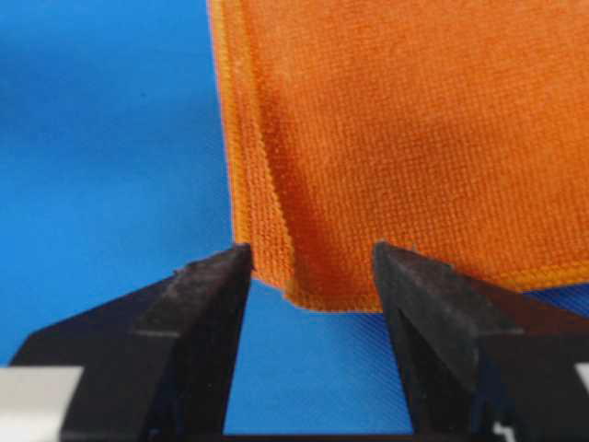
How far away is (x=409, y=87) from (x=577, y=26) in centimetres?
4.9

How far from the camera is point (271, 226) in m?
0.189

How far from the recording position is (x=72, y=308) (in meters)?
0.210

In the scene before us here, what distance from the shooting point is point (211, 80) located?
20.0cm

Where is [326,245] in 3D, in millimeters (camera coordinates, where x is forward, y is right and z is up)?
(185, 11, -5)

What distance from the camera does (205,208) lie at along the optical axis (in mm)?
198

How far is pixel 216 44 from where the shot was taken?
19.7cm

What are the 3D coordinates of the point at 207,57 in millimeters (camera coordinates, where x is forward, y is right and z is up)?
(201, -28, 58)

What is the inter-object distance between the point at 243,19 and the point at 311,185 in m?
0.060

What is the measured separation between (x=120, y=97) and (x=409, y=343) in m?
0.134

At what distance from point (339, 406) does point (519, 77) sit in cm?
11.0

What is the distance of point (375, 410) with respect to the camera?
0.178 metres

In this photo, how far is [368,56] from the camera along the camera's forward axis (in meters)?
0.185

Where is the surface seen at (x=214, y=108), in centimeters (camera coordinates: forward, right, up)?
(19.9, -2.5, 4.0)

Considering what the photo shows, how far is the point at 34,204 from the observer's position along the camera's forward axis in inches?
8.57

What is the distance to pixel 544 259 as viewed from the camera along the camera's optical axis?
0.167 m

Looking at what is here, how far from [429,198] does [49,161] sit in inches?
5.34

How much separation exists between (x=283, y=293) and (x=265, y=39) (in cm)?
8.3
